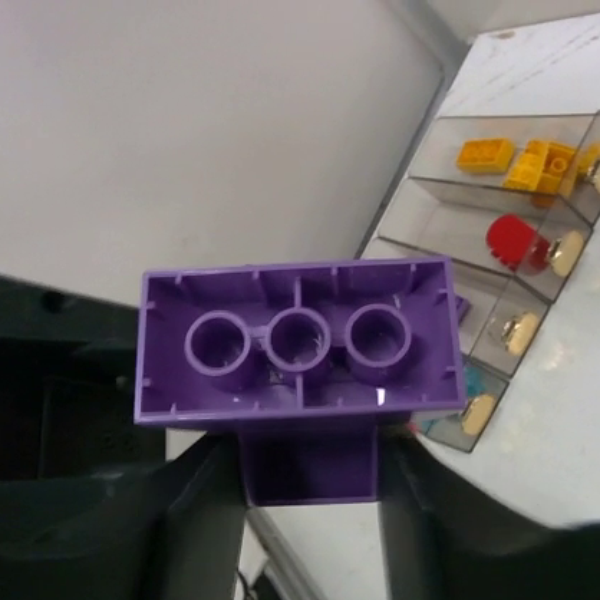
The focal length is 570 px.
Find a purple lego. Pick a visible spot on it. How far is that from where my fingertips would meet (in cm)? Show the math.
Where the fingertips would meet: pixel (313, 422), depth ≈ 14.9 cm
Purple lego: pixel (296, 358), depth ≈ 12.1 cm
Ahead = object depth − fingertip depth = 12.1 − 14.9 = -2.8 cm
Right of the fingertips ≈ -0.3 cm
Down from the fingertips ≈ -1.7 cm
Distance = √(ahead² + right² + down²) = √((-2.8)² + (-0.3)² + (-1.7)²) = 3.3 cm
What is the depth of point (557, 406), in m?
0.483
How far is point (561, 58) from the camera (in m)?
0.617
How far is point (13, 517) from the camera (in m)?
0.148
